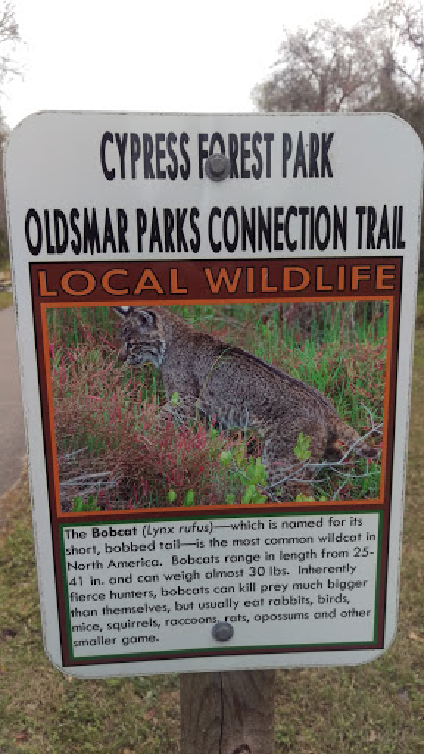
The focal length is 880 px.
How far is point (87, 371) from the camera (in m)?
0.670
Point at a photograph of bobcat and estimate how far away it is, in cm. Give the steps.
Pixel: (218, 404)
Edge pixels: (53, 410), (383, 398)
Size in pixels = √((383 − 53)² + (410 − 398)²) = 330 px
Physical size ≈ 25.5 cm
Depth = focal length × physical size ÷ size in pixels = 880 × 25.5 ÷ 330 = 68.0 cm
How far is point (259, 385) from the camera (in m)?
0.691
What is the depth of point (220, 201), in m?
0.640
